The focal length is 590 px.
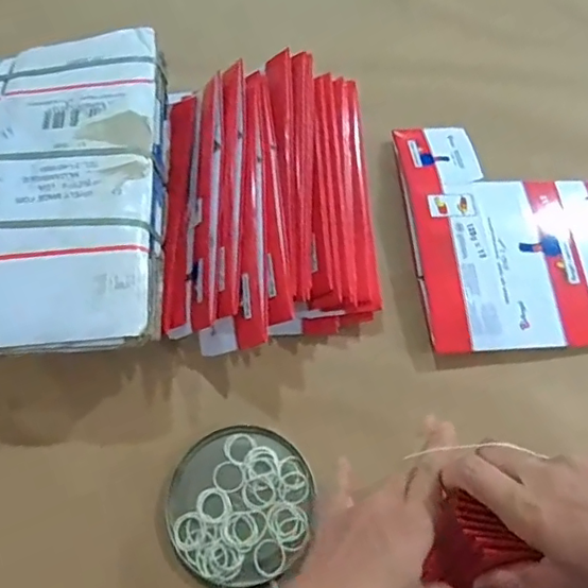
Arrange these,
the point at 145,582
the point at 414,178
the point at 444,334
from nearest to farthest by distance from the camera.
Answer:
the point at 145,582, the point at 444,334, the point at 414,178

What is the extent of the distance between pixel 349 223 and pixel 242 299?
7.28 inches

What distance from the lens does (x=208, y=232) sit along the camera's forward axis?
73.4 cm

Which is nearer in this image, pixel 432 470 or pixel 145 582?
pixel 432 470

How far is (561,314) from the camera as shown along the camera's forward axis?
2.491 ft

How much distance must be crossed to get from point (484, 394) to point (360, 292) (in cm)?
19.2

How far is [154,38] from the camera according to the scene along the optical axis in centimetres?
82.4

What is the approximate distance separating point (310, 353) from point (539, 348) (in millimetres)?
283

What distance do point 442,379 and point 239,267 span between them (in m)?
0.283

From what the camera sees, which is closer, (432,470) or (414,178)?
(432,470)

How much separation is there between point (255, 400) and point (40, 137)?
43.4 centimetres

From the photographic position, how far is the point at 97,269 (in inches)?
26.58

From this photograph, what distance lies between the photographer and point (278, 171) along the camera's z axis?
762 mm

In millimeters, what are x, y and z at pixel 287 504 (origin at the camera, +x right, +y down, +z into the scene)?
(-8, 241, 691)

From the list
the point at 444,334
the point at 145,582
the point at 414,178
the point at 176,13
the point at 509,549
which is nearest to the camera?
the point at 509,549

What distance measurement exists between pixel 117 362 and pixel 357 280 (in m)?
0.323

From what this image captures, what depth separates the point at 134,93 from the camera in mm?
774

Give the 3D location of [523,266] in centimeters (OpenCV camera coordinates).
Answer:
(29.9, -3.5, 77.7)

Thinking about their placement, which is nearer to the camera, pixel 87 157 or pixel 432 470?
pixel 432 470

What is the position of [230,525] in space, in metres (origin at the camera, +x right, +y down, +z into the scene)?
(-0.072, 0.263, 0.686)

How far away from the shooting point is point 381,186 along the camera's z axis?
2.948 feet

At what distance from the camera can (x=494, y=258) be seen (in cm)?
77.8

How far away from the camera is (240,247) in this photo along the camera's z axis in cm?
72.1
